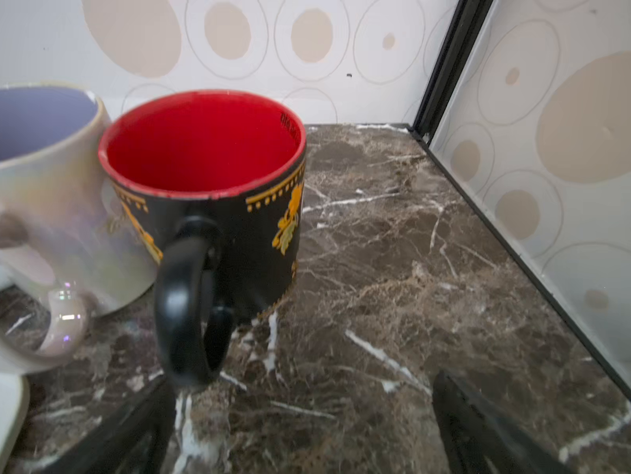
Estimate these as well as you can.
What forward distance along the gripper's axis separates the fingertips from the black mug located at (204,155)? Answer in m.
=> Approx. 0.126 m
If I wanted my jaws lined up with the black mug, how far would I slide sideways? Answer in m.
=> 0.068 m to the left
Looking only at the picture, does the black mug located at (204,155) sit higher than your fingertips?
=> Yes
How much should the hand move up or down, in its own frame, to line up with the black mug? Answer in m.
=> 0.051 m up
